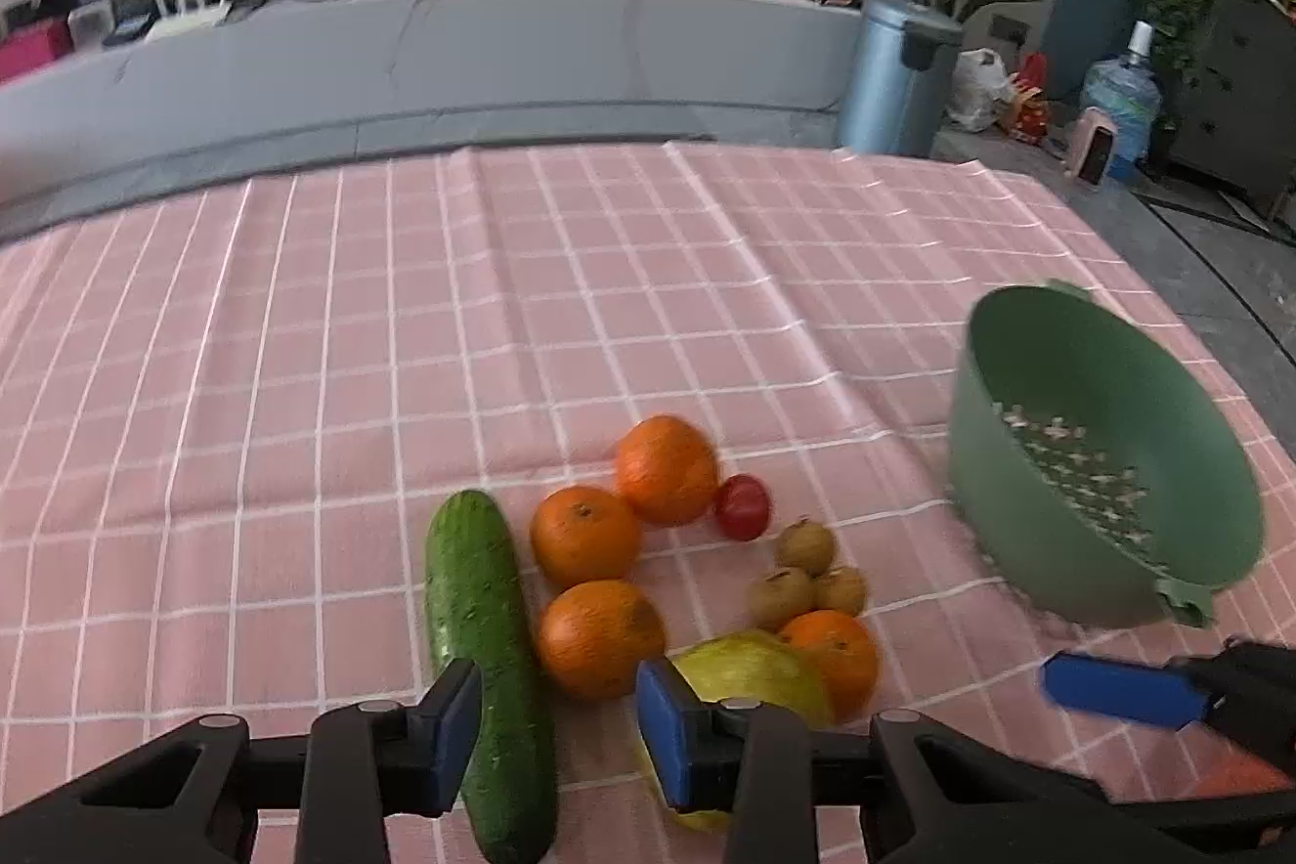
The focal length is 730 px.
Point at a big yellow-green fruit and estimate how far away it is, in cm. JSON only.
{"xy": [756, 675], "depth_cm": 21.2}
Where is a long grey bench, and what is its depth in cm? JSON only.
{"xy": [458, 55], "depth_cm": 141.8}
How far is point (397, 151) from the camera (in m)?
1.407
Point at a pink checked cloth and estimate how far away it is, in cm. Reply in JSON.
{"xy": [214, 397], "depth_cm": 36.5}
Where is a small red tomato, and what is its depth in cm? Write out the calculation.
Location: (744, 506)
Endpoints: (734, 541), (752, 475)
Apparent span = √((752 - 734)² + (541 - 475)²) = 68 px
Actual span ≈ 3.0 cm
Distance = focal length · actual span / apparent span = 730 · 3.0 / 68 = 32.2 cm
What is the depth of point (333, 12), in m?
1.271
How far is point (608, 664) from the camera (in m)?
0.244
